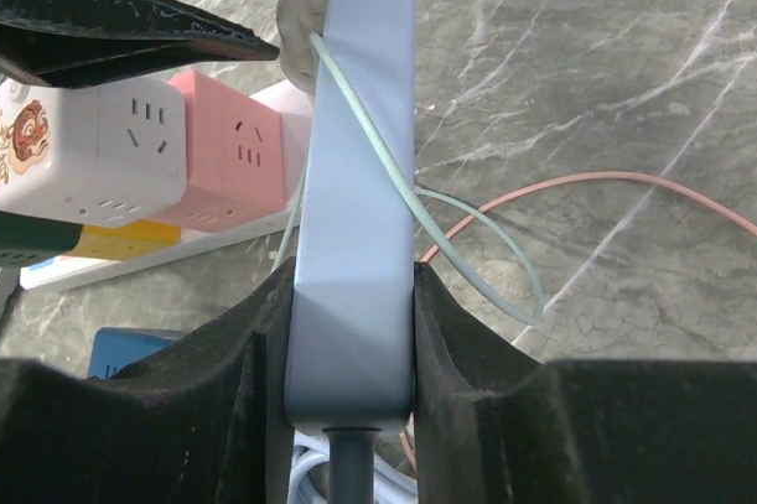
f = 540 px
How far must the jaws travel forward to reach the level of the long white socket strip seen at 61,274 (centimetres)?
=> 12.9 centimetres
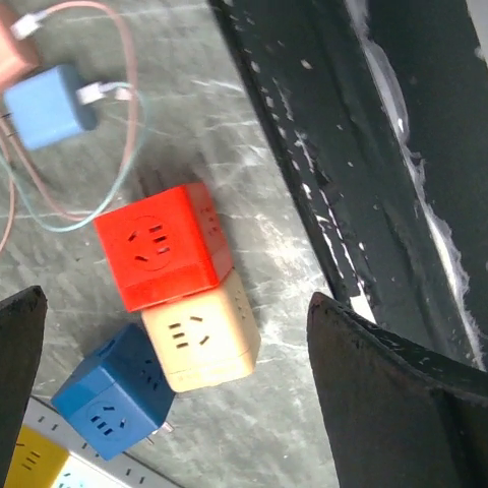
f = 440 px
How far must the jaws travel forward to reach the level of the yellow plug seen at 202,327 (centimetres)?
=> 4.6 centimetres
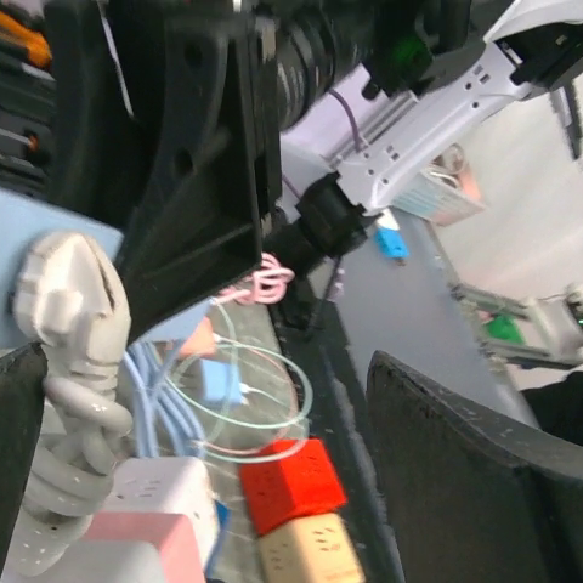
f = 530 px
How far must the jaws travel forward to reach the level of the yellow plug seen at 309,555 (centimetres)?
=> 1.8 centimetres
